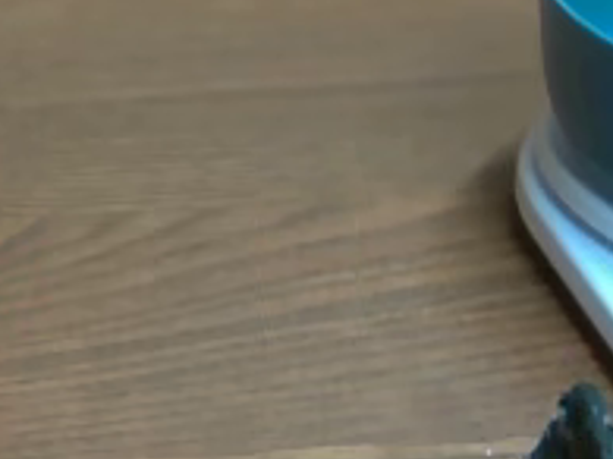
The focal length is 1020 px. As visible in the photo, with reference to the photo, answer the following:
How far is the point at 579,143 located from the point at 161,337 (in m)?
0.15

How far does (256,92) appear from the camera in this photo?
0.47m

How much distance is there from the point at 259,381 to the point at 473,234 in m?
0.11

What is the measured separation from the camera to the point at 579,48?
32.2cm

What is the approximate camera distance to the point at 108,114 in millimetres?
449

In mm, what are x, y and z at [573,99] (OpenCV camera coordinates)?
(80, -42, 342)

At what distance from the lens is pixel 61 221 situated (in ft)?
1.27

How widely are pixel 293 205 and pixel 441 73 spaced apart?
129 mm

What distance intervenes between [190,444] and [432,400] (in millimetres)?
75

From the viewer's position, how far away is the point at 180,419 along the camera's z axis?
1.040 feet

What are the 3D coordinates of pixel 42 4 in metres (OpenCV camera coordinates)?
(-0.142, -0.121, 0.534)

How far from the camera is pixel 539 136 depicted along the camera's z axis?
1.291 feet

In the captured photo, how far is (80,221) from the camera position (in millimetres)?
387

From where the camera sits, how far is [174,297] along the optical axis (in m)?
0.36

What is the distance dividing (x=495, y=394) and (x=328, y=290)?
0.06 metres

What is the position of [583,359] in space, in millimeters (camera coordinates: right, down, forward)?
(82, 39, 354)

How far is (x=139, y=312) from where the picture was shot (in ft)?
1.15
